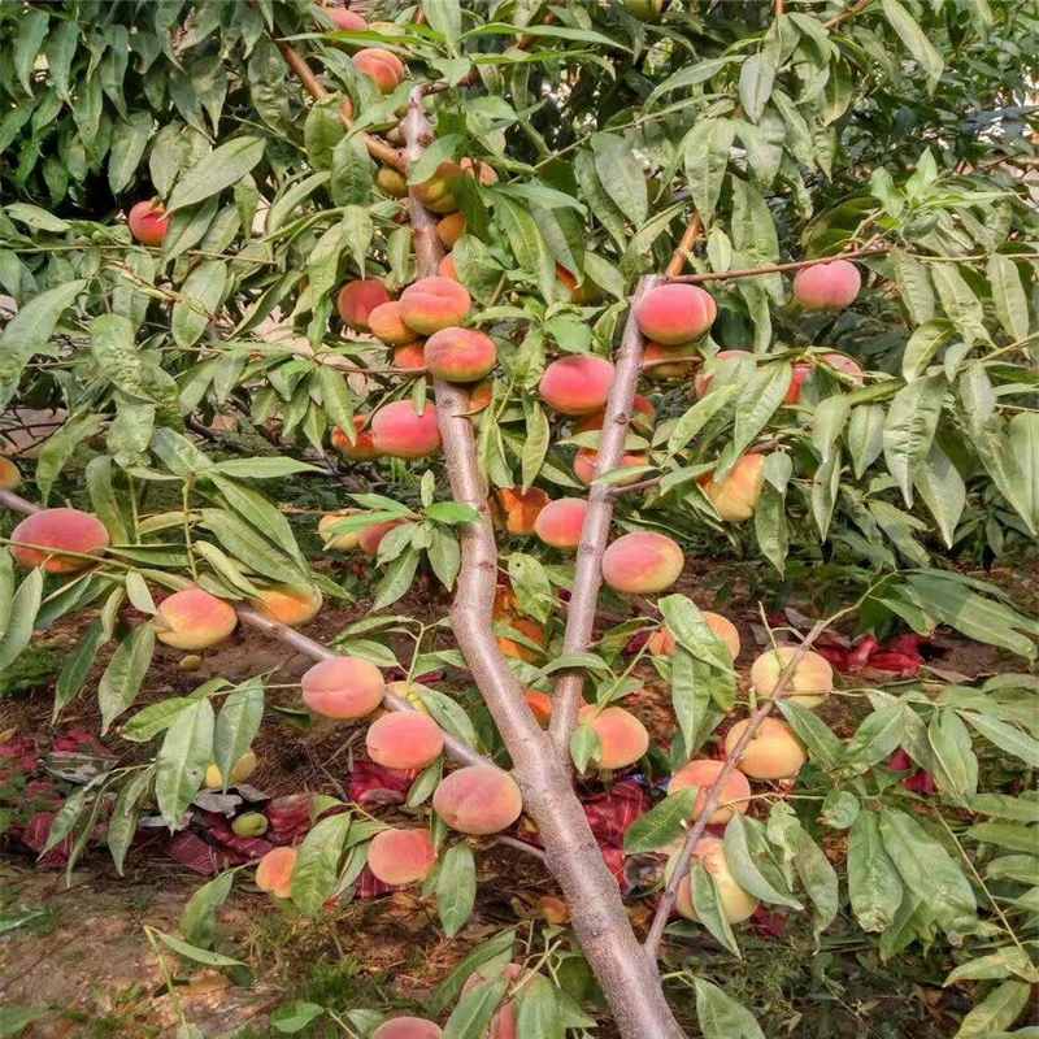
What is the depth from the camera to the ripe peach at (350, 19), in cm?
148.0
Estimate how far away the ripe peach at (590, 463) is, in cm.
115.0
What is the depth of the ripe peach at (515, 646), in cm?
120.1
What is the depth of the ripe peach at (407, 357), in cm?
125.7
